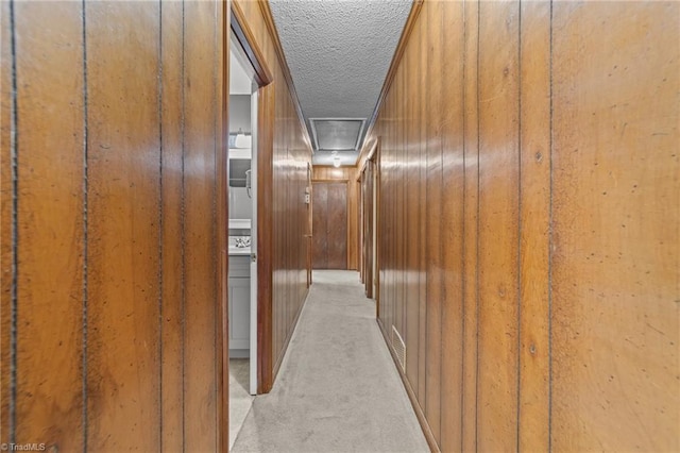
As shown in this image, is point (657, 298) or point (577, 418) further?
point (577, 418)

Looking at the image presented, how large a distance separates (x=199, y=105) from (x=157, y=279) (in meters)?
0.59

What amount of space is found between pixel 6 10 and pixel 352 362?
2.51 meters

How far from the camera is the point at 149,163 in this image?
2.49 ft

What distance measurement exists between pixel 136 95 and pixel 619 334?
3.68 feet

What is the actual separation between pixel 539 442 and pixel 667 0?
0.94 m

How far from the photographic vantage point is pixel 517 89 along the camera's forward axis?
33.1 inches

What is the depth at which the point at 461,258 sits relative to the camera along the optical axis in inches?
47.1

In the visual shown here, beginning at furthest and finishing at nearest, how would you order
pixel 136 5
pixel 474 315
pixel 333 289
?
1. pixel 333 289
2. pixel 474 315
3. pixel 136 5

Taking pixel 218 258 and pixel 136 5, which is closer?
pixel 136 5

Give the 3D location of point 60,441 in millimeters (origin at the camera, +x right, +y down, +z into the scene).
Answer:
(-492, 378, 535)

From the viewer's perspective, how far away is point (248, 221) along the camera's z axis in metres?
3.23

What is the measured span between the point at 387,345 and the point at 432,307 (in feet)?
4.57

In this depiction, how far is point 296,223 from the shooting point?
3.37 metres

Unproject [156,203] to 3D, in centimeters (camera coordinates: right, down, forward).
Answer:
(-48, -6, 79)

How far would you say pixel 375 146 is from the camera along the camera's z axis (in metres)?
3.77

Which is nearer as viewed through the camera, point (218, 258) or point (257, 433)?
point (218, 258)

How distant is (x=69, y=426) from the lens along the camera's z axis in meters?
0.56

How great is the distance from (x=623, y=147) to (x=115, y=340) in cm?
108

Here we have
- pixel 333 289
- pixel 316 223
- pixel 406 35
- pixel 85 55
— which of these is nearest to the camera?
pixel 85 55

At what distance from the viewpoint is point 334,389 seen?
6.66 ft

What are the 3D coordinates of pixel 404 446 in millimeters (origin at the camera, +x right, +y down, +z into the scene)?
(326, 1111, 1542)

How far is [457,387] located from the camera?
1223 millimetres
